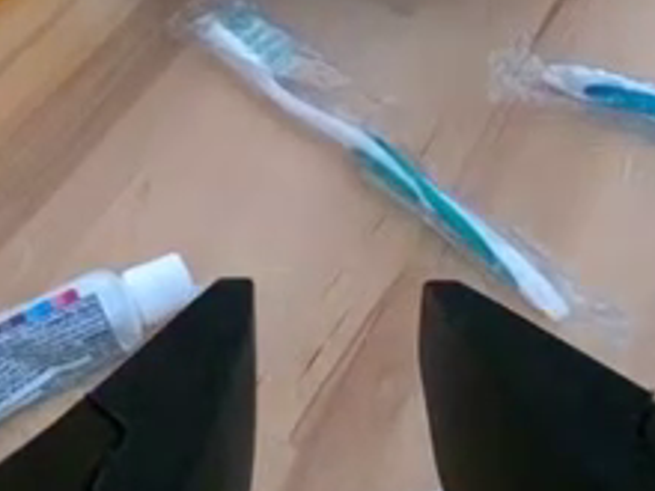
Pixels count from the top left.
Tell me how far into the scene the surface at 87,412 sits, measured from the camera. In metres, please.
=> roughly 0.074 metres
Could you estimate how far the surface at 558,84 is from the camera, in metres?
=> roughly 0.369 metres
Say which is nearer to the lens: the surface at 311,275 or the surface at 352,22.
=> the surface at 311,275
Kindly provide the distance between the surface at 305,159 and the surface at 311,275. In metres, please.
=> roughly 0.047 metres
Please estimate how far the surface at 87,412 lies from the surface at 558,84. In metres, please.
=> roughly 0.322 metres
Give the depth of the surface at 22,19 relative to the camera. In metres, please.
=> roughly 0.354 metres
How far from the camera would you say the surface at 305,159 is, in metres?
=> roughly 0.337 metres
